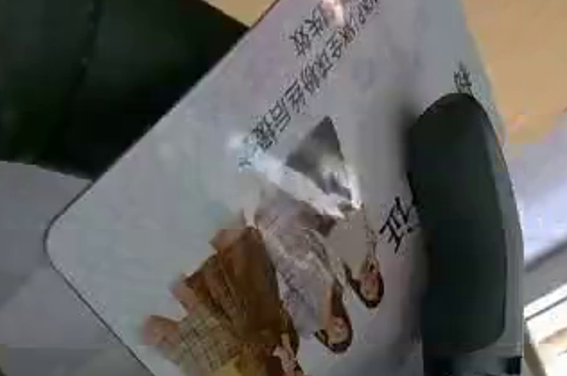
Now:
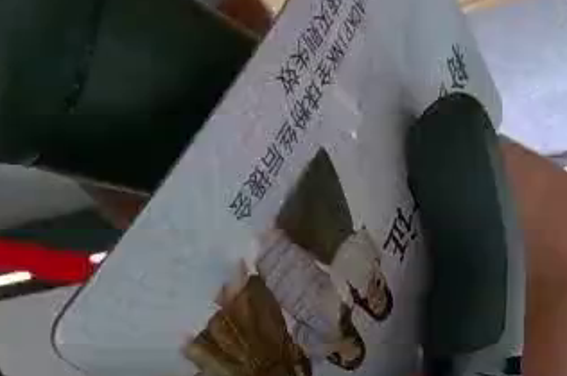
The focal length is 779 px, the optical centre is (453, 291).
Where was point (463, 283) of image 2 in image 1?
moved
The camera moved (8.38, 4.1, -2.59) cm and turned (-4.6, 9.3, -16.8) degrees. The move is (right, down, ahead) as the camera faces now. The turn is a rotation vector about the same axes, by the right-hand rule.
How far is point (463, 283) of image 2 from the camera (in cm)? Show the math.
Same point in image 1: it moved, so can't triangulate
Estimated depth ≈ 12.9 cm
